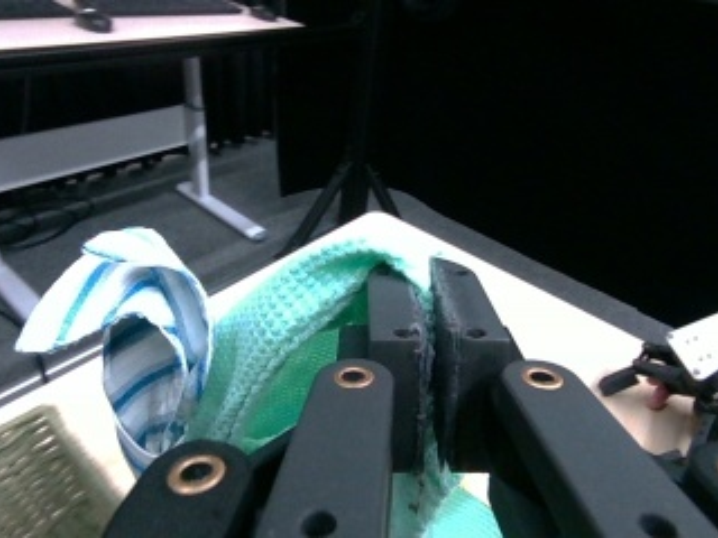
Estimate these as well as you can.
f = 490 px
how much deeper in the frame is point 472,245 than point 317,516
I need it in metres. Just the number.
1.89
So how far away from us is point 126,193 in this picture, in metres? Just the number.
2.02
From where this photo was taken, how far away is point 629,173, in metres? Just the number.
1.21
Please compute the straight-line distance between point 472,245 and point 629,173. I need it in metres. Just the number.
0.78
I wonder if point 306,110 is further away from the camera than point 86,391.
yep
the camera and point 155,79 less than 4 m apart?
yep
